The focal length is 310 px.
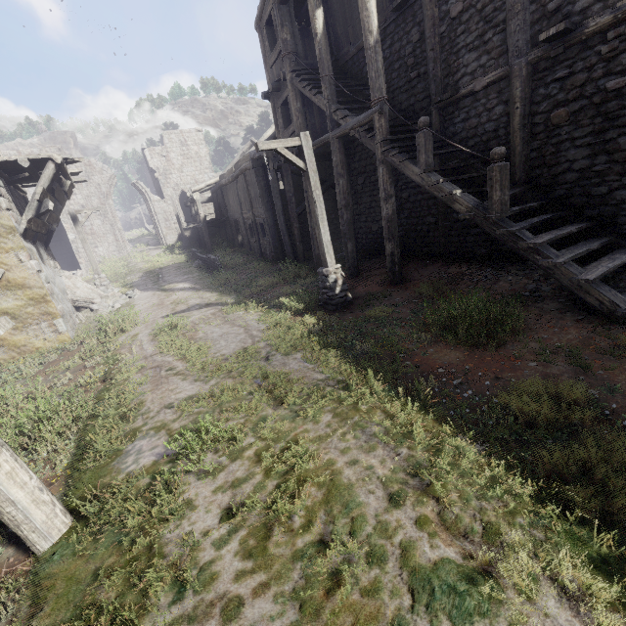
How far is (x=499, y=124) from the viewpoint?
8.13m

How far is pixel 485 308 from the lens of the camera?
6.35 meters

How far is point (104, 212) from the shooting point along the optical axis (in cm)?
3109

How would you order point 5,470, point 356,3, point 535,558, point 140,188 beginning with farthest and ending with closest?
point 140,188 → point 356,3 → point 5,470 → point 535,558

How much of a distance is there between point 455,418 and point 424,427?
52 cm

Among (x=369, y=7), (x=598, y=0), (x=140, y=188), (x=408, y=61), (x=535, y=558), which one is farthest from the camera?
(x=140, y=188)

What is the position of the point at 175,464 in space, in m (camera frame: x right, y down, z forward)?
(-1.94, 2.13, 4.42)

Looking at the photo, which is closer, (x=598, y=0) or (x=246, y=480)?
(x=246, y=480)

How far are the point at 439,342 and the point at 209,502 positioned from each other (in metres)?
4.87

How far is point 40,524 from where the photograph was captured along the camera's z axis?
3.67 meters

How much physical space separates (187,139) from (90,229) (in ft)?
44.7

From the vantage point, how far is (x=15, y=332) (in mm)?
10555

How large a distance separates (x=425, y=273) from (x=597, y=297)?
497 centimetres

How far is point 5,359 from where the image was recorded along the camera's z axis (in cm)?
1052

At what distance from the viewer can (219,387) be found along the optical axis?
6.16 meters

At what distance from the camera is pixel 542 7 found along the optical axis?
6727 millimetres

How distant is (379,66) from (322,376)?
27.3 feet

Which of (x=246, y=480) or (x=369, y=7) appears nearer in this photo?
(x=246, y=480)

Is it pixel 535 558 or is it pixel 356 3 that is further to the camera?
pixel 356 3

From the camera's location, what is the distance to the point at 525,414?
3.99 meters

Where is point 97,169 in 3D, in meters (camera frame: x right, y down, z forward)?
(-20.85, -13.86, 30.27)

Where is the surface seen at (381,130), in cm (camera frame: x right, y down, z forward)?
(194, -514, 882)

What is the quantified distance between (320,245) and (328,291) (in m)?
1.38
